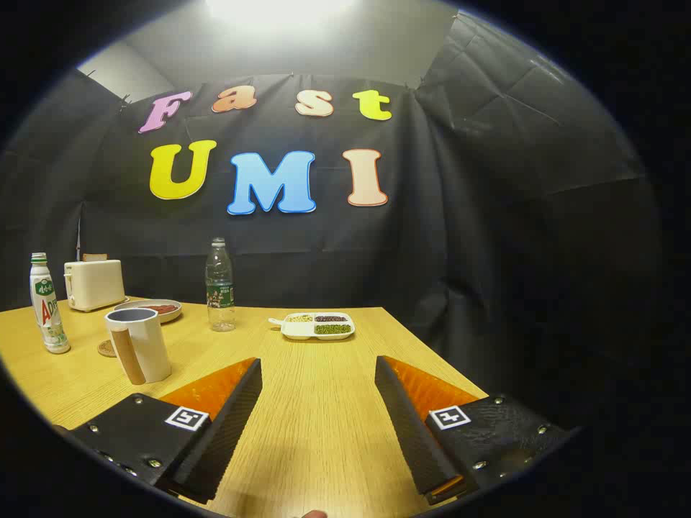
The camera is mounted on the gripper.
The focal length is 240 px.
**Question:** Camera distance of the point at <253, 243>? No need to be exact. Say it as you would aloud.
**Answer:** eighty-three centimetres

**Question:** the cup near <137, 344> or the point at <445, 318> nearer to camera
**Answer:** the cup near <137, 344>

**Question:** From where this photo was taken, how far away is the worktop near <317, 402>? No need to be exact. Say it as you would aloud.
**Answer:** twenty-two centimetres

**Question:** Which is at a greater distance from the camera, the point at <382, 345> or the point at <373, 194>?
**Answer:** the point at <373, 194>

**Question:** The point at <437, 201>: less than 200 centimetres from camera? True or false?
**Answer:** true

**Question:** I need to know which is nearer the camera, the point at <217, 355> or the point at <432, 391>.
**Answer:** the point at <432, 391>

